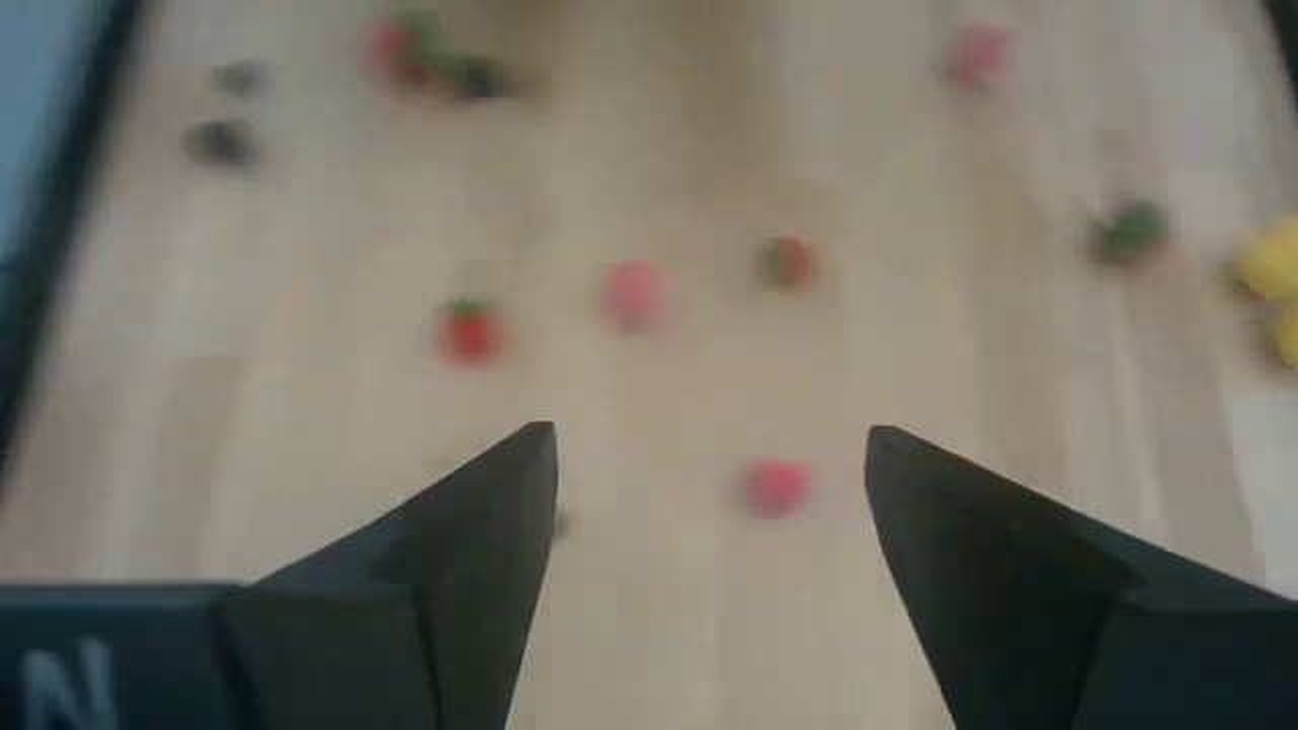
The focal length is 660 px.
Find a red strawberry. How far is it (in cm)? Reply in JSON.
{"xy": [475, 333], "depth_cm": 32.9}
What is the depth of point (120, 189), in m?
0.337
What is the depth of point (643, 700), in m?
0.285
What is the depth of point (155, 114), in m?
0.351
